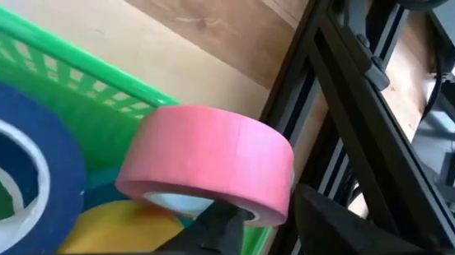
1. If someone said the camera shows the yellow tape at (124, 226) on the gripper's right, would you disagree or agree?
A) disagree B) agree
A)
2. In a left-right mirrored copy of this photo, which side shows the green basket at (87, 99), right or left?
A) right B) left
A)
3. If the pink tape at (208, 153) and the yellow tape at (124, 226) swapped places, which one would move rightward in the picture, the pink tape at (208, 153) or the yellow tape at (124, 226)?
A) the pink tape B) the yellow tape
B)
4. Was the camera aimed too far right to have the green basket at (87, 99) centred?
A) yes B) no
A)
